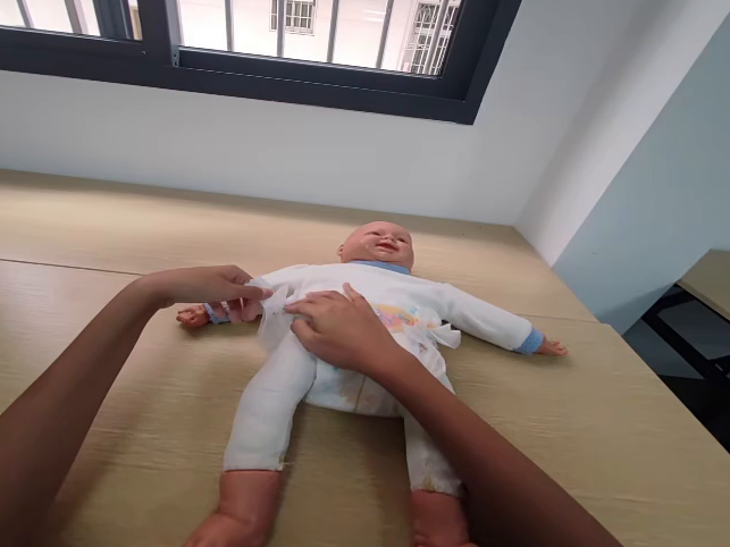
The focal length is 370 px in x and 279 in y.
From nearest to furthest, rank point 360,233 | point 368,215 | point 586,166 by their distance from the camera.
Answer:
point 360,233
point 586,166
point 368,215

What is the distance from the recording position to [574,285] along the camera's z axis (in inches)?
31.31

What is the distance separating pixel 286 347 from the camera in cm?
37.7

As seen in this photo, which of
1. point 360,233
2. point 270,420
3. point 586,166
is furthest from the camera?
point 586,166

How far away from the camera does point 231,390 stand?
408mm

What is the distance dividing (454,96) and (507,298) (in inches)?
20.32

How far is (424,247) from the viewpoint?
0.771 meters

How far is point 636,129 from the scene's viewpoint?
54.8 centimetres

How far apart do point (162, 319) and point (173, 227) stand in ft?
0.835

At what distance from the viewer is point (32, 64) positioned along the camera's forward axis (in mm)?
566

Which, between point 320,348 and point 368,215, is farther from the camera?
point 368,215

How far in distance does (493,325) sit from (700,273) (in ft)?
1.813

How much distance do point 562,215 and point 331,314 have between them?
23.09 inches

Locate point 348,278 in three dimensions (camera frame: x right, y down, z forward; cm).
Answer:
(-2.2, 0.7, 48.7)

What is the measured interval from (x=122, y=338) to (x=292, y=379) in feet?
0.486

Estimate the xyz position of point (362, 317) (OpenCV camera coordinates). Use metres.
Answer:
(-0.003, 0.056, 0.383)

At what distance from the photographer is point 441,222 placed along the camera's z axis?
90.6 cm

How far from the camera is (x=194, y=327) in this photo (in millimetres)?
465

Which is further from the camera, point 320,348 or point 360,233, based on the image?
point 360,233

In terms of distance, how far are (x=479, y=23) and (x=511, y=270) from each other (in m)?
0.593

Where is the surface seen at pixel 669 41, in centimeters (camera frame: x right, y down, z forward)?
(43.6, -44.2, 48.8)

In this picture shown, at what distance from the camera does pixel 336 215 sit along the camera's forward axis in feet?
2.518
